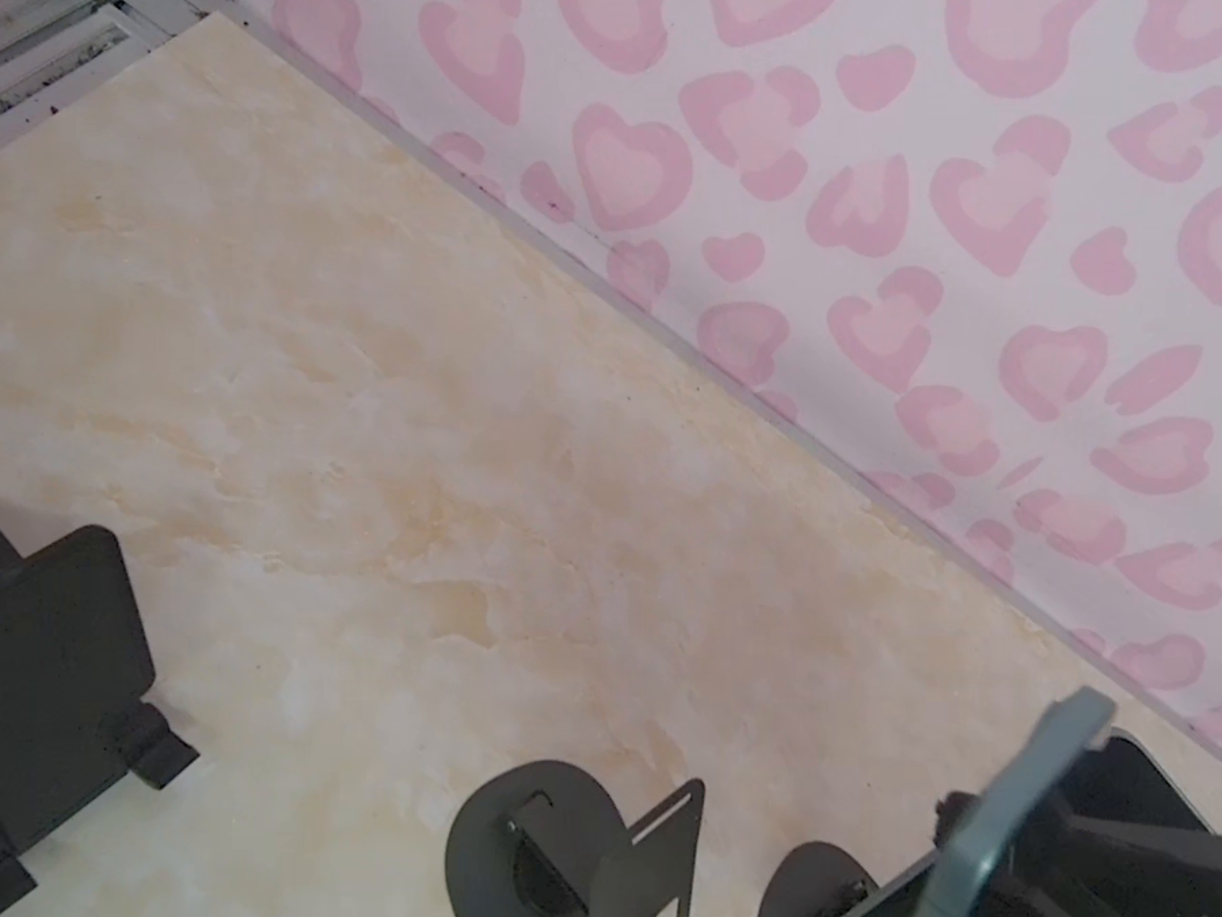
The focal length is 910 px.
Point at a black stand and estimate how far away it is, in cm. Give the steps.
Pixel: (547, 916)
Edge pixels: (456, 916), (687, 905)
Size in pixels = √((687 − 456)² + (916 − 905)²) = 231 px
Actual size ≈ 9.0 cm
Depth = focal length × actual size / size in pixels = 910 × 9.0 / 231 = 35.5 cm
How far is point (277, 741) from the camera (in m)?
0.34
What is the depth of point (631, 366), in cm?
53.2
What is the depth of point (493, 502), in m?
0.44
